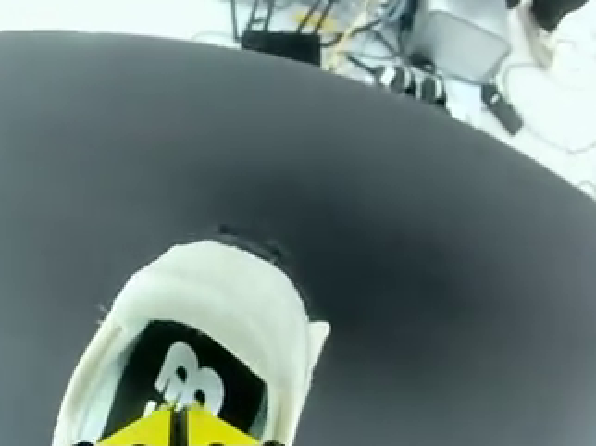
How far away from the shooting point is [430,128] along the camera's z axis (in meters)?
0.22

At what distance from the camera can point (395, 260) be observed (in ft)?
0.68

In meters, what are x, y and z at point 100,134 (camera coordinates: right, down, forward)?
(-0.112, -0.055, 0.205)

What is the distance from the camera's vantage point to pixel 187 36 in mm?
1001

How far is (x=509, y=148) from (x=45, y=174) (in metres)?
0.29

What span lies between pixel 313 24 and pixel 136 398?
3.266ft

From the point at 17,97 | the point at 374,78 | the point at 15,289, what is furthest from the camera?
the point at 374,78

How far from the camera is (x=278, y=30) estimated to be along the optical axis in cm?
93.0

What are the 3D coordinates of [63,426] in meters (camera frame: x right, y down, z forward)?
(-0.077, 0.071, 0.104)

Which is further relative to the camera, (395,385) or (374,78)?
(374,78)

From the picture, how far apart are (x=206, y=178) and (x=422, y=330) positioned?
14.3 centimetres

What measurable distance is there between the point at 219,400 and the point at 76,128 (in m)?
0.18

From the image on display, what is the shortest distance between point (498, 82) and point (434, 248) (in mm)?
1147

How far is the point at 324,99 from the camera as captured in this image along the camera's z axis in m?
0.22

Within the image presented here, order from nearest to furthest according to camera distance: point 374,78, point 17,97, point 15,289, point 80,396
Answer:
point 80,396 < point 15,289 < point 17,97 < point 374,78

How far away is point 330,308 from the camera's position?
0.20 metres

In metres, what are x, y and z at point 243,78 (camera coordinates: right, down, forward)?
(-0.028, -0.085, 0.217)

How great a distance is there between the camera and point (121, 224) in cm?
19.7

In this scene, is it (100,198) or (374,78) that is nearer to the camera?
(100,198)

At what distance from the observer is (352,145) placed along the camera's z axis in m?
0.21

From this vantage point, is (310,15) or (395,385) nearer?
(395,385)

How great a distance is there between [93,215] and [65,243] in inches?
0.93

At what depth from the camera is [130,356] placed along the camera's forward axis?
119 millimetres
